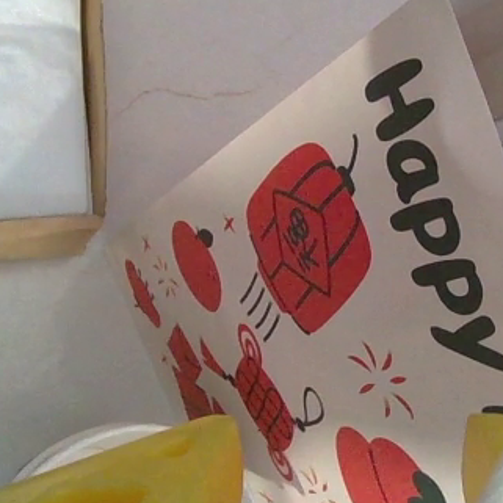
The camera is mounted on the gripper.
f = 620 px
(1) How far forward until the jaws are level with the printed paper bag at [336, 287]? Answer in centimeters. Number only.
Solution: 7
